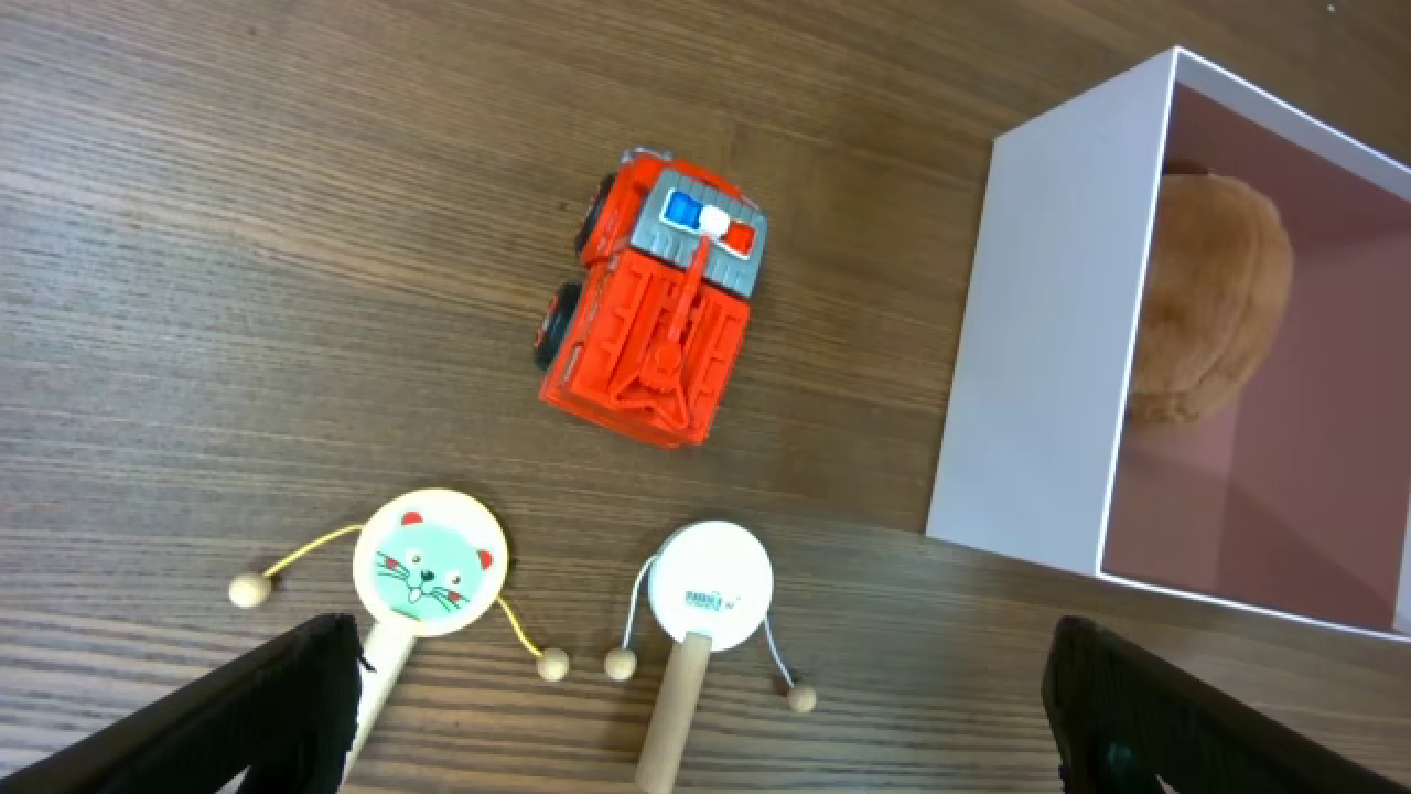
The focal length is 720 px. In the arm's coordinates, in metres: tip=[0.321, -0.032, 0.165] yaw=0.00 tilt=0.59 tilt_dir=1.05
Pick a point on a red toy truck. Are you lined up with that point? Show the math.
Red toy truck: pixel (640, 340)
Spot straight below the gripper: (549, 510)
Offset right in the image ≈ 0.018 m
Offset up in the image ≈ 0.056 m
Image right, in the arm's axes = (cos(yaw), sin(yaw)) = (cos(0.00), sin(0.00)) = (1.000, 0.000)
Image up, in the arm's axes = (-sin(yaw), cos(yaw)) = (0.000, 1.000)
Move = offset right × image right + offset up × image up = 0.018 × (1.000, 0.000) + 0.056 × (0.000, 1.000) = (0.018, 0.056) m
Goal = tip + move = (0.321, -0.032) + (0.018, 0.056) = (0.339, 0.024) m
Length of the move = √(0.018² + 0.056²) = 0.059 m
Lined up (within 0.02 m)? 0.059 ≥ 0.02, so no
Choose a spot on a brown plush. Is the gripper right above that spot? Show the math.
Brown plush: pixel (1222, 252)
Spot straight below the gripper: (549, 510)
Offset right in the image ≈ 0.241 m
Offset up in the image ≈ 0.100 m
Image right, in the arm's axes = (cos(yaw), sin(yaw)) = (cos(0.00), sin(0.00)) = (1.000, 0.000)
Image up, in the arm's axes = (-sin(yaw), cos(yaw)) = (0.000, 1.000)
Move = offset right × image right + offset up × image up = 0.241 × (1.000, 0.000) + 0.100 × (0.000, 1.000) = (0.241, 0.100) m
Goal = tip + move = (0.321, -0.032) + (0.241, 0.100) = (0.562, 0.068) m
Length of the move = √(0.241² + 0.100²) = 0.261 m
Lined up (within 0.02 m)? 0.261 ≥ 0.02, so no
